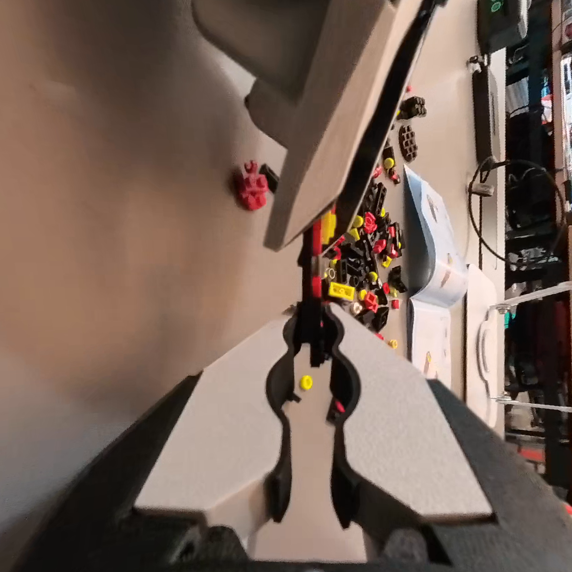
- how far is the spot at (100, 107) from the spot at (330, 339) in real life
(in mm) Answer in a sentence.
- The spot at (330, 339) and the spot at (100, 107) are 116 millimetres apart.
- Estimate, in the real 3D scene, the distance from the spot at (316, 228) to the spot at (463, 92). (in mm) Answer in a sentence.
- A string stretched from the spot at (316, 228) to the spot at (463, 92) would measure 513 millimetres.
- Find the distance between the spot at (427, 456) and the spot at (332, 320). (in mm) Answer in a sentence.
- Measured point to point, the spot at (427, 456) and the spot at (332, 320) are 59 millimetres apart.
- Distance of the spot at (273, 357) from the lens in mm? Answer in a sentence.
- Relative to the camera, the spot at (273, 357) sits at a depth of 100 millimetres.
- Can you tell how far the spot at (332, 320) is from the camera in mm? Answer in a sentence.
- The camera's distance to the spot at (332, 320) comes out to 120 millimetres.
- depth check: the spot at (330, 339) beyond the spot at (463, 92)?
- no
- how far away is the spot at (316, 228) from the camera in this shot
(in mm) Answer in a sentence.
- From the lens, the spot at (316, 228) is about 130 millimetres away.
- The spot at (100, 107) or the spot at (427, 456): which one is nearer the camera? Answer in a sentence.
- Comparing how far the spot at (100, 107) and the spot at (427, 456) are from the camera, the nearer is the spot at (427, 456).
